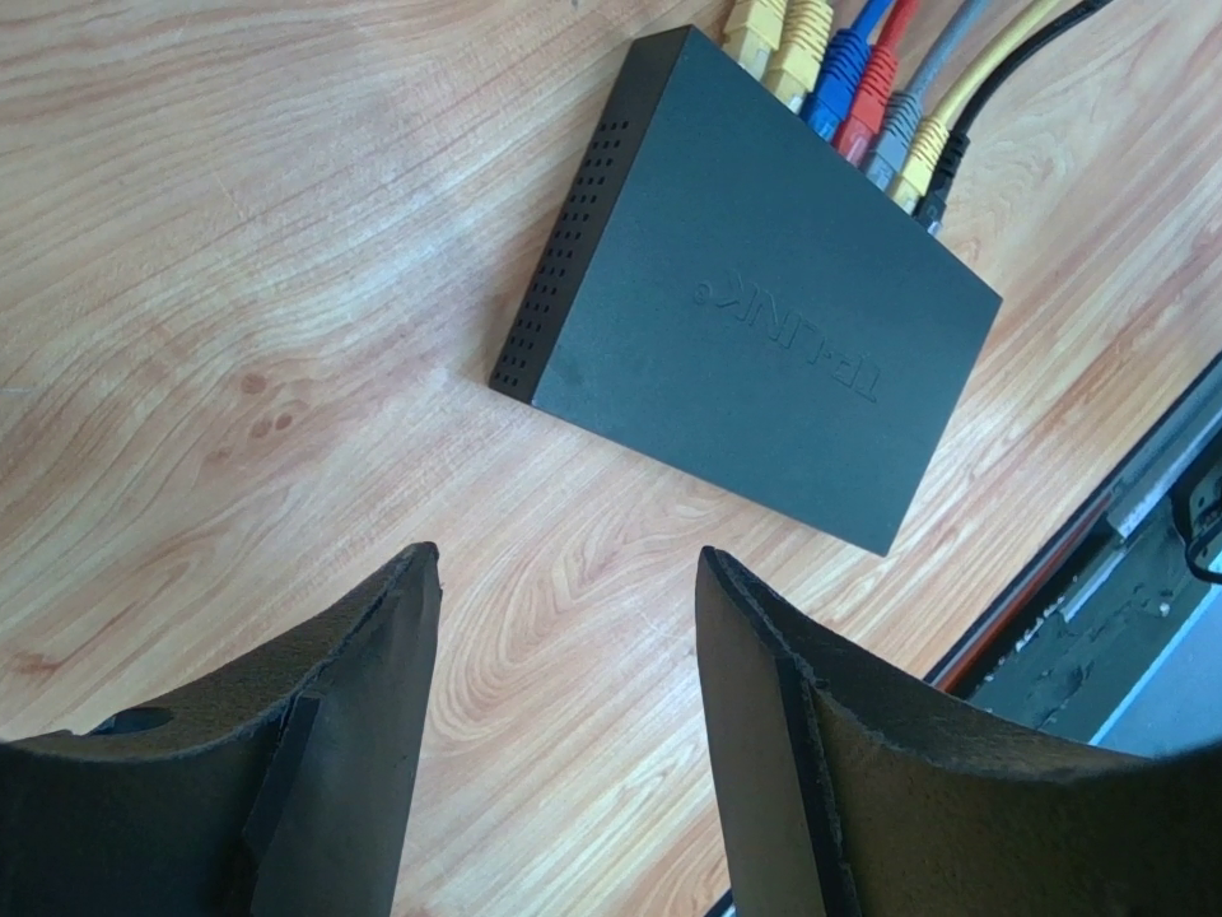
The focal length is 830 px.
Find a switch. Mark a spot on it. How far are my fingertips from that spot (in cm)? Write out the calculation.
Where the fingertips would meet: pixel (566, 572), depth ≈ 14.9 cm
Switch: pixel (759, 326), depth ≈ 23.2 cm
Ahead = object depth - fingertip depth = 23.2 - 14.9 = 8.3 cm
Right of the fingertips ≈ 5.4 cm
Down from the fingertips ≈ -5.8 cm
Distance = √(ahead² + right² + down²) = √(8.3² + 5.4² + (-5.8)²) = 11.5 cm
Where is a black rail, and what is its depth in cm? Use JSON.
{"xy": [1197, 440], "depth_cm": 44.5}
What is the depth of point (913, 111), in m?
0.251
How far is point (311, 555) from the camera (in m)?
0.209
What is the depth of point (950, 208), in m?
0.297
